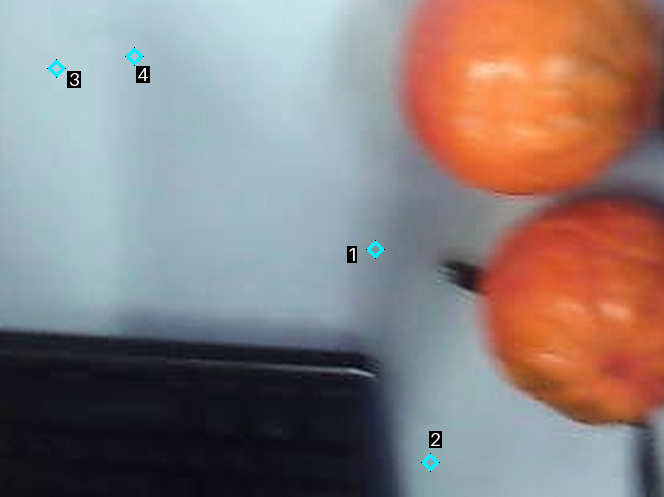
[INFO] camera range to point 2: 49.8cm
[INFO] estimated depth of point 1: 44.3cm
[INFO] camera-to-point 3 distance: 42.4cm
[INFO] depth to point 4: 41.5cm
